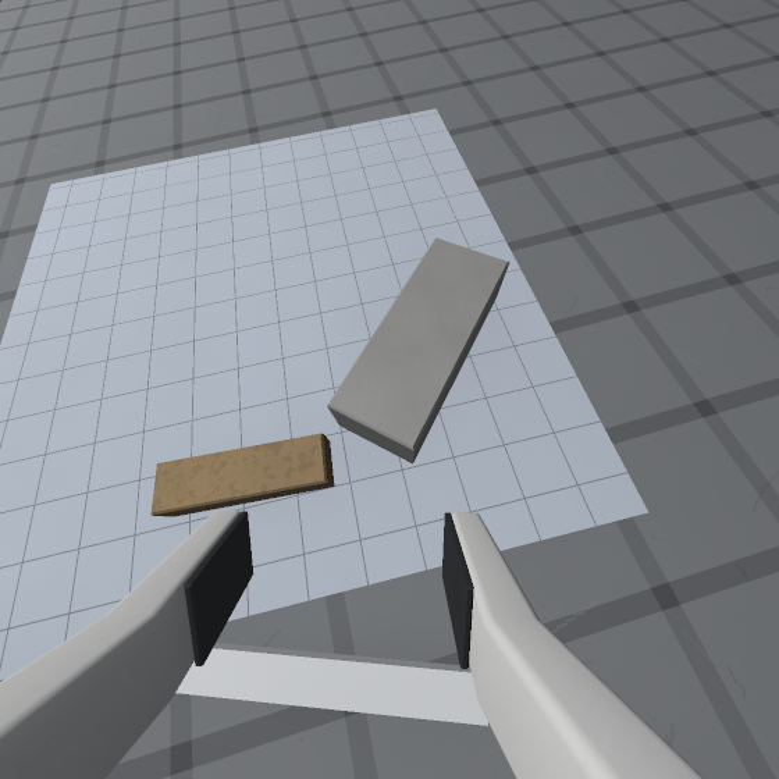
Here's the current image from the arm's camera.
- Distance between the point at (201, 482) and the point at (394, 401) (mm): 71
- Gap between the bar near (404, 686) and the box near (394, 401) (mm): 58
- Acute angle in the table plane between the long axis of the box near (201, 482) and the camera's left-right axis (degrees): 10
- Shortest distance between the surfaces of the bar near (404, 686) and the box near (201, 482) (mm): 35
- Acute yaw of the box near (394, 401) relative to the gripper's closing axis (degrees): 62
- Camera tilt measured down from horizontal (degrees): 66
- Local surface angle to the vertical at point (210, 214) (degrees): 90
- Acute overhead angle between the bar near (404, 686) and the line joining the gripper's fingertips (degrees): 3
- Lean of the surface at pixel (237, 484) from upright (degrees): 90
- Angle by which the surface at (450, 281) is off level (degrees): 0
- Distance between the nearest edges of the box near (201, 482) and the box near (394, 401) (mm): 7
